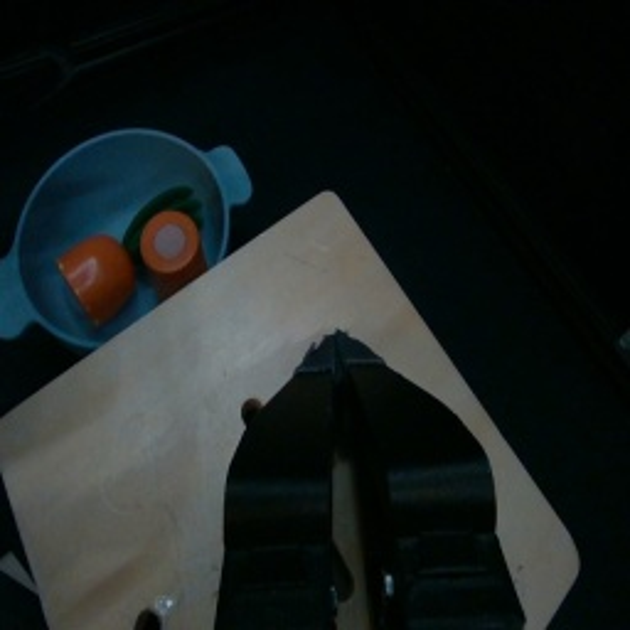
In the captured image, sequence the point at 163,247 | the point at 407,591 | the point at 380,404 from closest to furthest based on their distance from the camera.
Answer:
the point at 407,591 < the point at 380,404 < the point at 163,247

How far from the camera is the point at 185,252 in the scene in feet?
0.680

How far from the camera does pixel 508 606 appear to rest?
0.064 meters

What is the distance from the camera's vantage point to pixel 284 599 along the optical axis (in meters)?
0.066

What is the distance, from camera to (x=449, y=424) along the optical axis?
3.28 inches

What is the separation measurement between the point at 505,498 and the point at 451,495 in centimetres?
6.3

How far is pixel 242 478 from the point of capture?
73mm

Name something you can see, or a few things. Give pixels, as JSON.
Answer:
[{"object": "blue bowl", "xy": [99, 222]}]

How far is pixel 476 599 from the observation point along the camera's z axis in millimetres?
65

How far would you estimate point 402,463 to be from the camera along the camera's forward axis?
7.5 centimetres

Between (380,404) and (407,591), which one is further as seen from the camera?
(380,404)

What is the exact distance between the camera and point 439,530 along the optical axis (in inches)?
2.83

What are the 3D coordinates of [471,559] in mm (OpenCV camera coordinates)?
(28, 33, 70)

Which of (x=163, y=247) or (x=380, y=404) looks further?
(x=163, y=247)

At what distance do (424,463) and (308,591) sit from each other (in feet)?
0.090

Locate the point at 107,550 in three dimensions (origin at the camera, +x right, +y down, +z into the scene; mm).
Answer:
(-58, 49, 107)

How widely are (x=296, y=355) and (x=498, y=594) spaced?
81 millimetres
